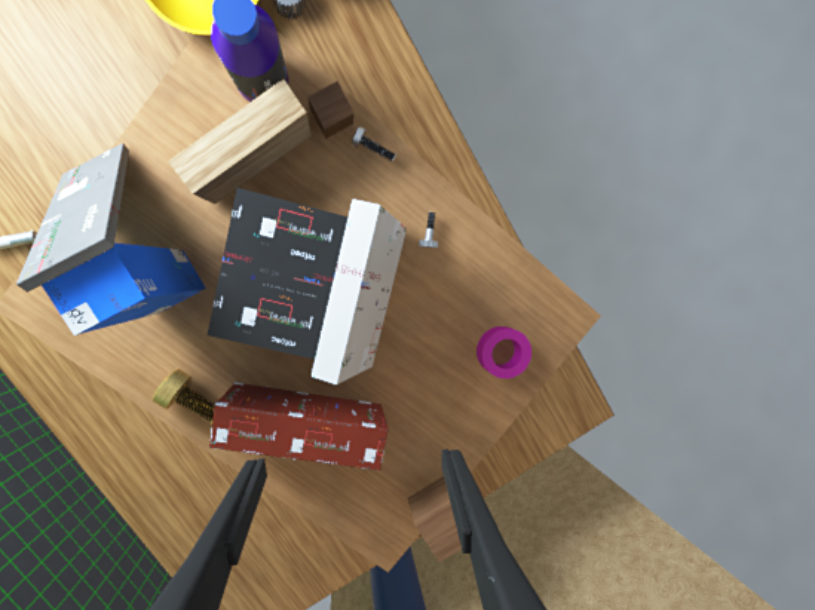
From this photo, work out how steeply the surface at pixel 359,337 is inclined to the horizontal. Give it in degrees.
69 degrees
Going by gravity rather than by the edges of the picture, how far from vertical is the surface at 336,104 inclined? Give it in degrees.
90 degrees
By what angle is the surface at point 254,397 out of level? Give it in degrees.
90 degrees
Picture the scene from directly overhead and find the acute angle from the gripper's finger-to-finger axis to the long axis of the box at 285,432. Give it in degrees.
13 degrees
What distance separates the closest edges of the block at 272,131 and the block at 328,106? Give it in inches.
0.4 inches
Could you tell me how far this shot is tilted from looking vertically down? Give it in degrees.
10 degrees
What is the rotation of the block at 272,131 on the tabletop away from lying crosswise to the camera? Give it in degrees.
35 degrees
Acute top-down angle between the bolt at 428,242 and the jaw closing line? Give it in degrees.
81 degrees
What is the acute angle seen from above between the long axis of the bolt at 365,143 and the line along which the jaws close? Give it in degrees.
30 degrees
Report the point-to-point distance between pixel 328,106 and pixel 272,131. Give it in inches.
2.5 inches
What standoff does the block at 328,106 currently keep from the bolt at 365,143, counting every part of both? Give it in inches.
0.3 inches
